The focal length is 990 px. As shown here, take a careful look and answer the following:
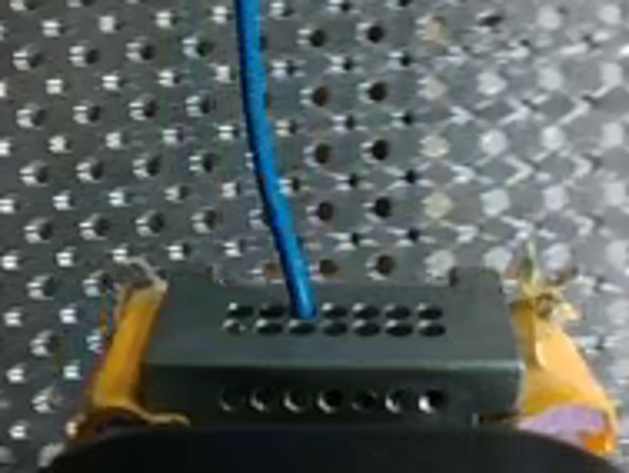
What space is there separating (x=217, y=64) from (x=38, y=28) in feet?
0.21

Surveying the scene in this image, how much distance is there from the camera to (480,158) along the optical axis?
33.9 centimetres

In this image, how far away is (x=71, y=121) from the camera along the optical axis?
35.3 centimetres

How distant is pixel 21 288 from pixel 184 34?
0.348 ft

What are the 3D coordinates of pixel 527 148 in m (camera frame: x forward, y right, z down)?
(0.338, 0.072, -0.030)

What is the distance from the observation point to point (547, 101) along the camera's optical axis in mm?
337

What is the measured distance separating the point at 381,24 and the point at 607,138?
0.281 feet

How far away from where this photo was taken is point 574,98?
1.104ft

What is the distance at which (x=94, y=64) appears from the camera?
0.35 metres

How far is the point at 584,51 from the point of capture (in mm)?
337

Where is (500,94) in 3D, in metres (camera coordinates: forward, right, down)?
(0.338, 0.063, -0.048)

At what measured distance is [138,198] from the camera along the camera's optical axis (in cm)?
35.1

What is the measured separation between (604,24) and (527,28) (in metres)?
0.03

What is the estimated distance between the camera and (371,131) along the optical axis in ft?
1.12

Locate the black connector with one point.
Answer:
(327,344)
